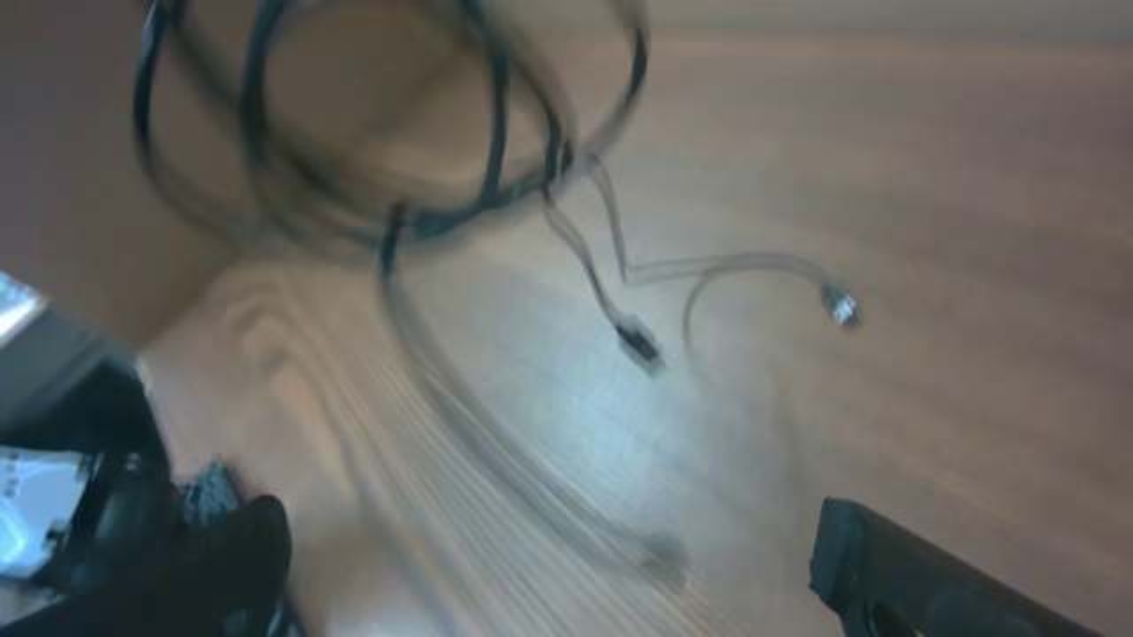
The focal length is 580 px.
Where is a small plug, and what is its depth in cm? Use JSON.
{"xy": [840, 303], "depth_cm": 41.7}
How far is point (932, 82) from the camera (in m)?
0.50
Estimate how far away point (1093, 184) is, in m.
0.39
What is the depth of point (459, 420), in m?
0.51
